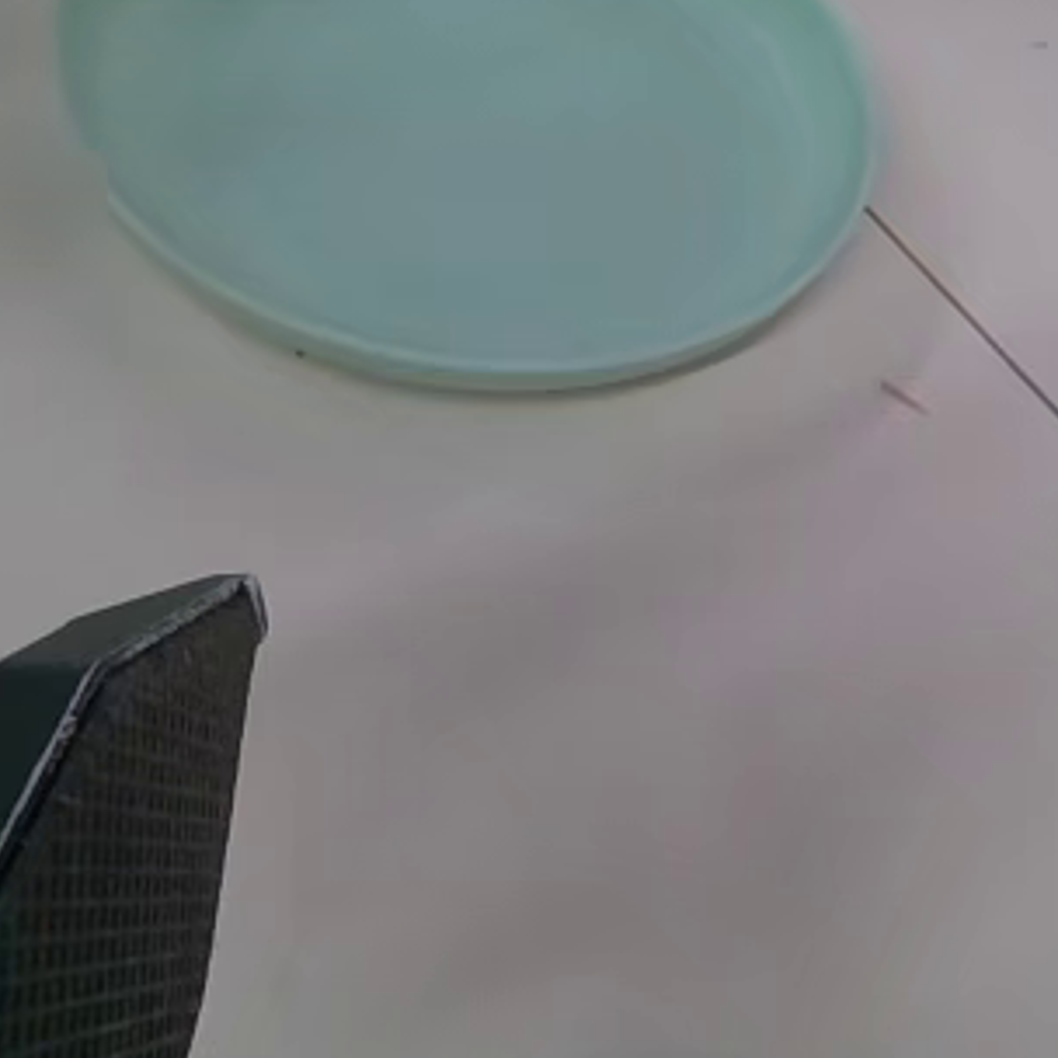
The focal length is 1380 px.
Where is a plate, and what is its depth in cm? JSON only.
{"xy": [468, 92], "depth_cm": 36.0}
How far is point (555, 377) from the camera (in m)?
0.297
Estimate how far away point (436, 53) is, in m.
0.365
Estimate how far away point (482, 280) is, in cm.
31.7
